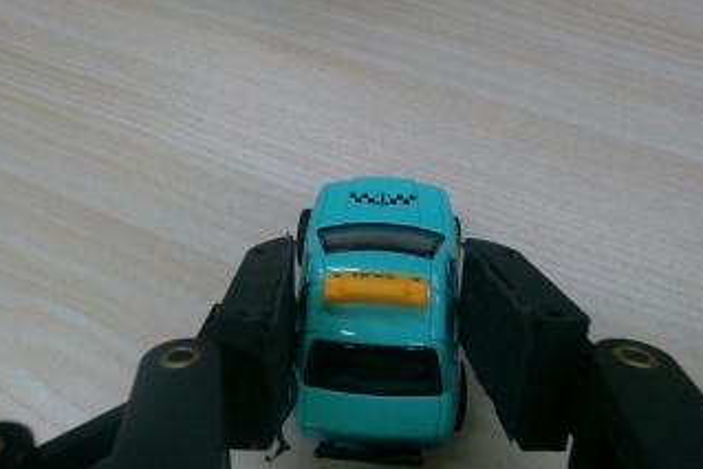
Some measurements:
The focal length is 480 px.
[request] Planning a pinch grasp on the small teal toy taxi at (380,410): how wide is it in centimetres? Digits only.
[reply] 2.9
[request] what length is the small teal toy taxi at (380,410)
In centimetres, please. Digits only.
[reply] 5.6
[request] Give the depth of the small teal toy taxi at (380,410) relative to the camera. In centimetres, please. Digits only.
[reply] 8.4
